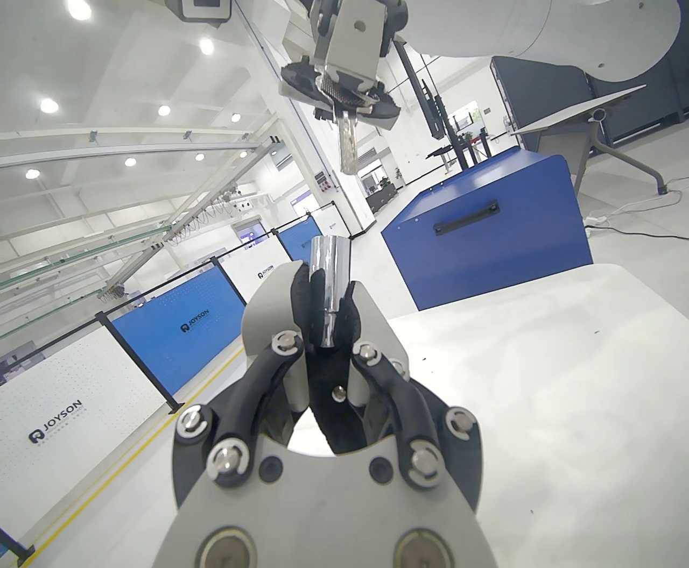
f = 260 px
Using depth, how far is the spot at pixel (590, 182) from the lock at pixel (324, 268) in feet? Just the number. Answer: 12
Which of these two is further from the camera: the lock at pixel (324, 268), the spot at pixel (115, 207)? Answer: spot at pixel (115, 207)
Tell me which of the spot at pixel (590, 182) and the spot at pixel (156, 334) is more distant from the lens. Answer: spot at pixel (156, 334)
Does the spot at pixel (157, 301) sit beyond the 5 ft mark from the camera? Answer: yes
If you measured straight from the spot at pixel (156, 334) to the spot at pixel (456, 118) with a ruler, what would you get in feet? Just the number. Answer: 23
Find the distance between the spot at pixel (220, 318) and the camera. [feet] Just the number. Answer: 11
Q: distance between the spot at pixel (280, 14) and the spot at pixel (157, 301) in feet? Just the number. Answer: 14
